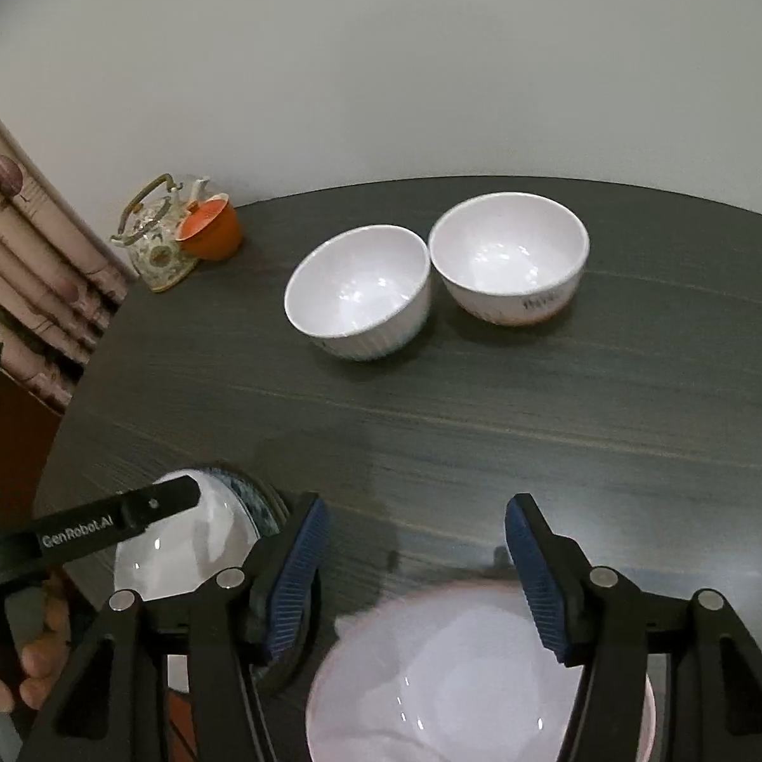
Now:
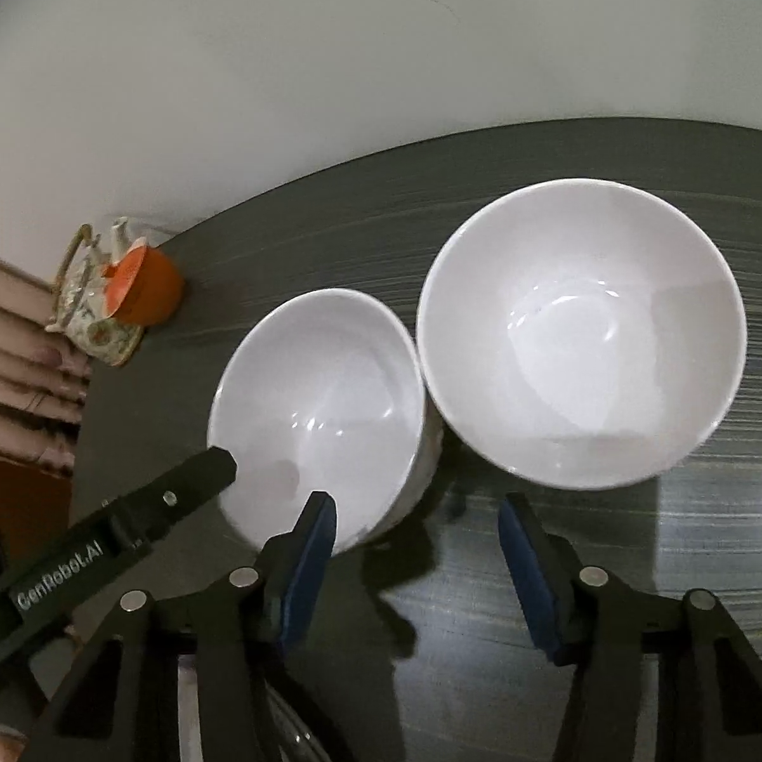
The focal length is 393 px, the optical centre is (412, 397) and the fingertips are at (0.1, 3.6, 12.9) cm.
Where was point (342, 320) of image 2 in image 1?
[380, 245]
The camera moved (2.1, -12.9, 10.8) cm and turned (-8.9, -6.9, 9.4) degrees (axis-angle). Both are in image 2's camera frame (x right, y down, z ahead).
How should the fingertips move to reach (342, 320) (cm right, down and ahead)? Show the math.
In image 1: (380, 245)
Lens distortion: too large to triangulate
Estimated depth ~ 16.4 cm
Right of the camera = (x - centre x) * depth / focal length = (342 - 412) * 16.4 / 393 = -2.9 cm
Down from the camera = (y - centre y) * depth / focal length = (320 - 397) * 16.4 / 393 = -3.2 cm
From the fingertips = (right, down, depth) - fingertips = (-2.9, -3.2, 16.4) - (0.1, 3.6, 12.9) = (-3.0, -6.8, 3.5) cm
Between the fingers? no
